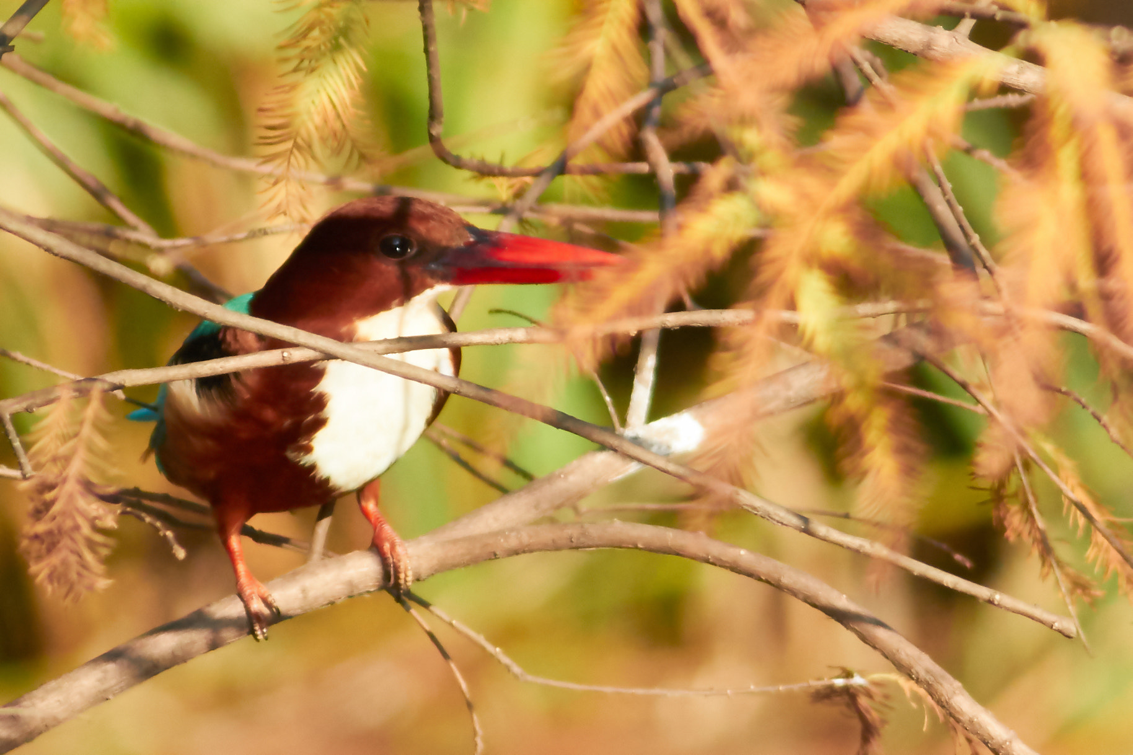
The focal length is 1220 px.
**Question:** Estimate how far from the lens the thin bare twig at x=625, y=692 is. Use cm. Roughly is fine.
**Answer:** Looks like 39 centimeters.

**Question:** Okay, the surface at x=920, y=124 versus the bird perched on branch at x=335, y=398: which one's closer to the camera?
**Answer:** That would be the surface at x=920, y=124.

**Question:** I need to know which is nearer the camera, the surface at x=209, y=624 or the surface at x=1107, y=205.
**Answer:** I'd say the surface at x=1107, y=205.

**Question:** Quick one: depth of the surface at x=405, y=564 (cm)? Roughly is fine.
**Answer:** Somewhere near 39 centimeters.

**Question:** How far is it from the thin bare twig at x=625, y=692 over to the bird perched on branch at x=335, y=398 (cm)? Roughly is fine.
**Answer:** It's about 13 centimeters.

